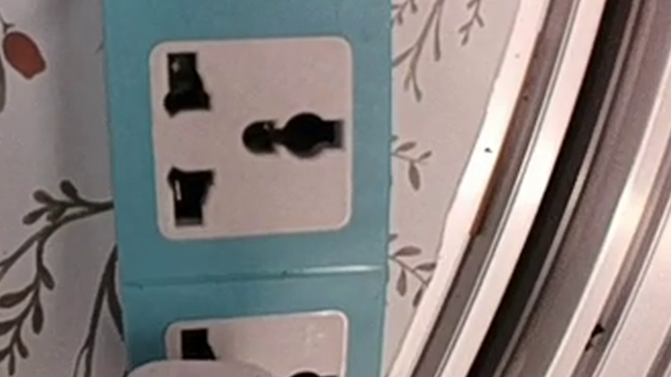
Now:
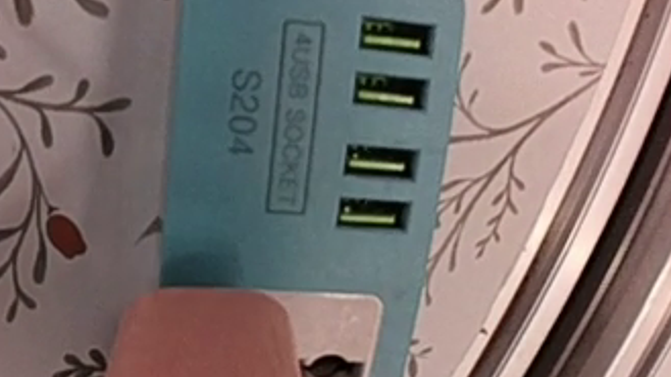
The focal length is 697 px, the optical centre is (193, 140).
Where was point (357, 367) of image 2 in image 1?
[337, 127]
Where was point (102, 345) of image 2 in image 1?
[72, 175]
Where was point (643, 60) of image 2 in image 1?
out of view
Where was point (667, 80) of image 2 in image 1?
out of view
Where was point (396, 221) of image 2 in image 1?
out of view
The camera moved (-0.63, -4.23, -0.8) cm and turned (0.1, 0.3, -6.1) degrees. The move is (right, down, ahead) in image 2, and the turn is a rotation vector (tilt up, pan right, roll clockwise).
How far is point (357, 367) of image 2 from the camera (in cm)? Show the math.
Same point in image 1: (337, 127)
Lens distortion: too large to triangulate
Depth by eye ≈ 12.5 cm
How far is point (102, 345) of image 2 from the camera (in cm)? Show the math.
Same point in image 1: (72, 175)
Lens distortion: too large to triangulate
Depth by eye ≈ 15.4 cm
